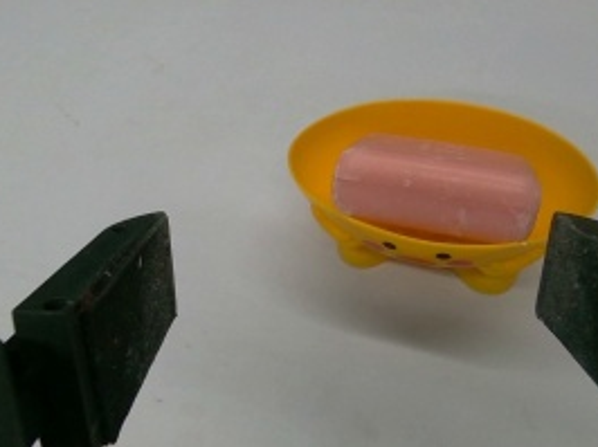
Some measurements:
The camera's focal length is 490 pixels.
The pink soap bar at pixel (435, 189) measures 3.8 centimetres across.
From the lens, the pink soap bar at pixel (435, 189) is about 17.9 centimetres away.
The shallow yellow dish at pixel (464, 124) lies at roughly 22.2 centimetres from the camera.
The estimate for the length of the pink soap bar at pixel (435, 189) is 7.5 centimetres.
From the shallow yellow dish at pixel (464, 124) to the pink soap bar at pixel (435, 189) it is 5.9 centimetres.
